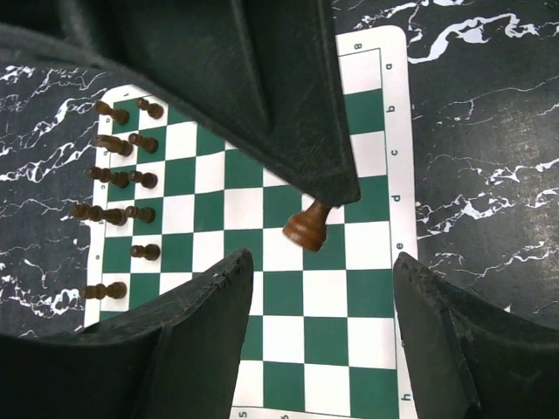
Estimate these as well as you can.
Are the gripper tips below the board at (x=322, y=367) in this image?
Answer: No.
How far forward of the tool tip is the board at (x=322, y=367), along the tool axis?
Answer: 0.015 metres.
